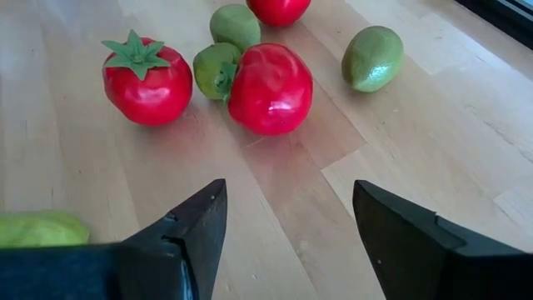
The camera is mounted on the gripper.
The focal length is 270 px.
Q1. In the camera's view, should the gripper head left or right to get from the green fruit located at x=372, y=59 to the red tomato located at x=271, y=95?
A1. Left

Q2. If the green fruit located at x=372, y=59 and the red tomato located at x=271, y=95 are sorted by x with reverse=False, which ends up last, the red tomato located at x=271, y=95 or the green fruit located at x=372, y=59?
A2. The green fruit

